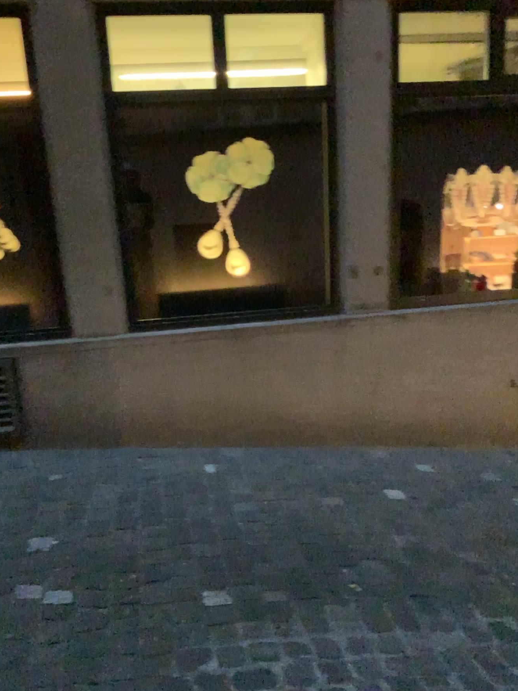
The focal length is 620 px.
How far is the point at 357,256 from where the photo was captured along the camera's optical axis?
3.52 metres

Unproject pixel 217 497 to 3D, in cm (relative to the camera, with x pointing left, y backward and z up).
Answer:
(20, -297, -73)

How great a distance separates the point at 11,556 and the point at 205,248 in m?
1.82

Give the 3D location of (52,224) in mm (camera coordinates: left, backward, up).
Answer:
(1069, -3202, 626)

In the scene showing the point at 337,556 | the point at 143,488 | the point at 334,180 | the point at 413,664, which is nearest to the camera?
the point at 413,664

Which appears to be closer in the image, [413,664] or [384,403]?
[413,664]

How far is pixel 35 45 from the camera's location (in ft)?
9.76

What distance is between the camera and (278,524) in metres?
2.77

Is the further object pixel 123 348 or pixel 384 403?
pixel 384 403

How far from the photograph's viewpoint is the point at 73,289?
3.27 m

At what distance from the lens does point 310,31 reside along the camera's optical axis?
359 centimetres

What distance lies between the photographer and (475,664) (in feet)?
6.55

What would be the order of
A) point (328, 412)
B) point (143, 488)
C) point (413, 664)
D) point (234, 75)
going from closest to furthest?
point (413, 664), point (143, 488), point (328, 412), point (234, 75)

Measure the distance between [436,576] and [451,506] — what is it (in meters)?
0.66

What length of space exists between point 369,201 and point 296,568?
201cm

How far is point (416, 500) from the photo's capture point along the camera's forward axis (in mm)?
3082

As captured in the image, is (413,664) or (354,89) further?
(354,89)

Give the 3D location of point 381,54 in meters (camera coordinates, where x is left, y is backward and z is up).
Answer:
(-0.64, -3.27, 1.53)

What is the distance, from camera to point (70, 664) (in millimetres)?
1862

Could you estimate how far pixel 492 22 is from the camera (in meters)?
3.34

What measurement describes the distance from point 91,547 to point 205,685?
0.83m

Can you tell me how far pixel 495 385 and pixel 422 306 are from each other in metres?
0.71

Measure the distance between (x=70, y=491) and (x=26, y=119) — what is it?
1830mm
